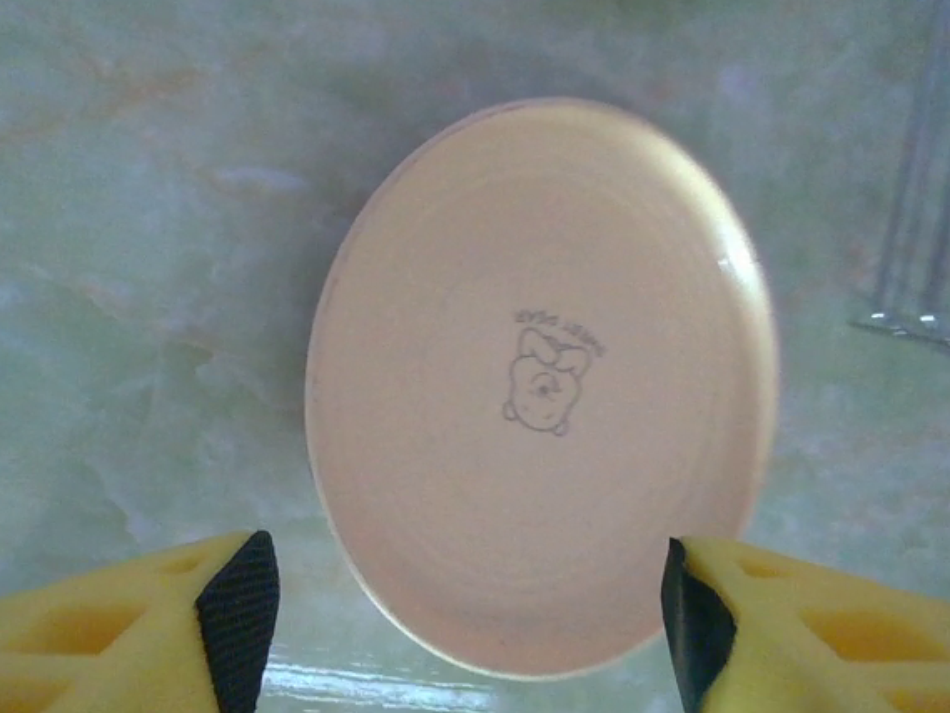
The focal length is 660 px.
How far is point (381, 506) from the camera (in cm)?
22.7
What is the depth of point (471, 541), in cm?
25.0
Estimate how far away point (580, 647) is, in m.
0.24
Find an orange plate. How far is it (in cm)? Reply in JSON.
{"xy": [541, 381], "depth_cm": 25.9}
